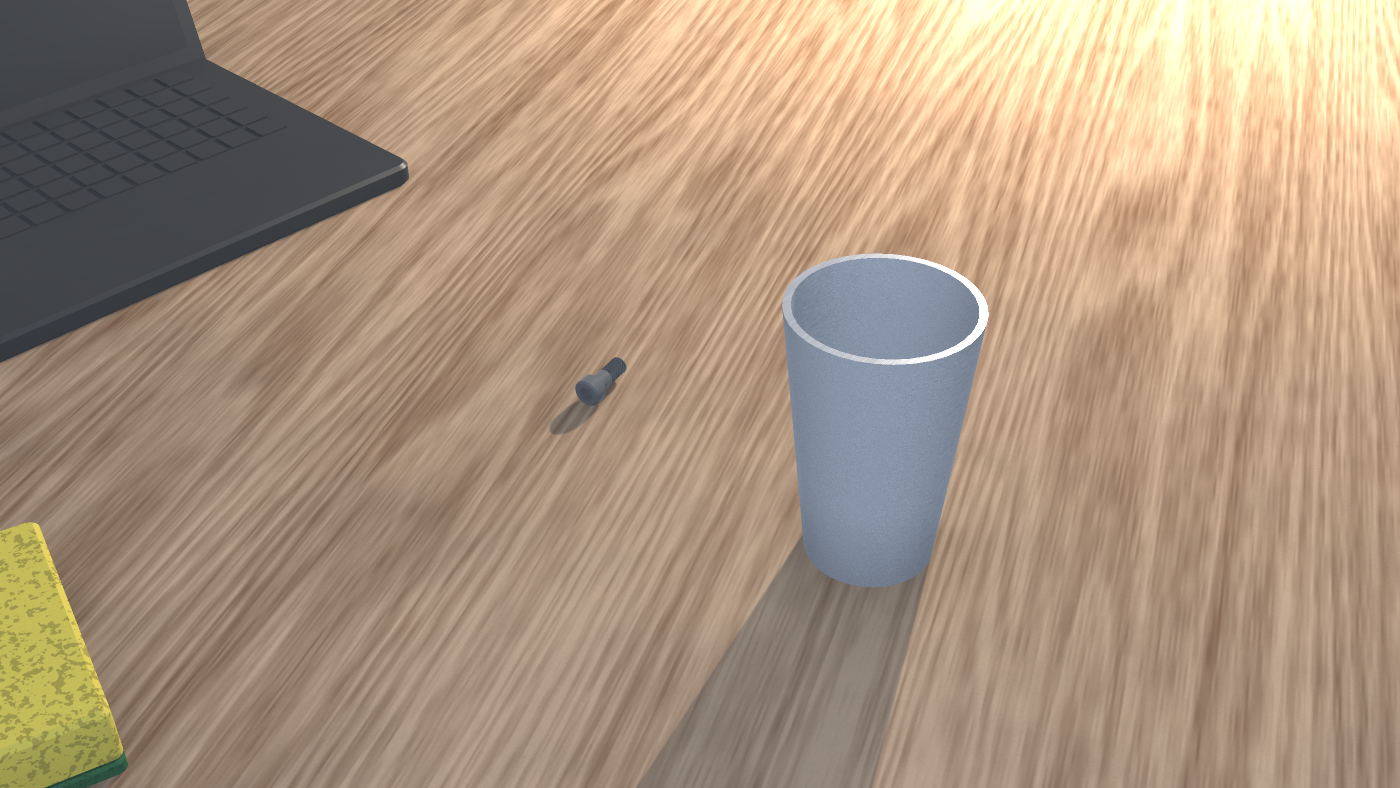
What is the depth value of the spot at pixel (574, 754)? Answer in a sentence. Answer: The depth of the spot at pixel (574, 754) is 52.2 cm.
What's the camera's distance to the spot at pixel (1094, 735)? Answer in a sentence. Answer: The distance from the camera to the spot at pixel (1094, 735) is 52.7 cm.
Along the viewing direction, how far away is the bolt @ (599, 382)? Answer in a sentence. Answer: The range from the camera to the bolt @ (599, 382) is 67.6 cm.
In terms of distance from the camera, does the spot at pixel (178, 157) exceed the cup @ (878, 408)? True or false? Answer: True.
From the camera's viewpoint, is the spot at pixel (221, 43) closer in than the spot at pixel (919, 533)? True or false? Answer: False.
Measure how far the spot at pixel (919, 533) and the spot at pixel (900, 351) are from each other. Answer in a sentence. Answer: The spot at pixel (900, 351) lies at a distance from the spot at pixel (919, 533) of about 6.8 cm.
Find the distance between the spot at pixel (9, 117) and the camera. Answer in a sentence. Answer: The camera sees the spot at pixel (9, 117) at a depth of 88.1 cm.
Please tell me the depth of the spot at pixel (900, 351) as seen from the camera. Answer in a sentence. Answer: The range from the camera to the spot at pixel (900, 351) is 58.6 cm.
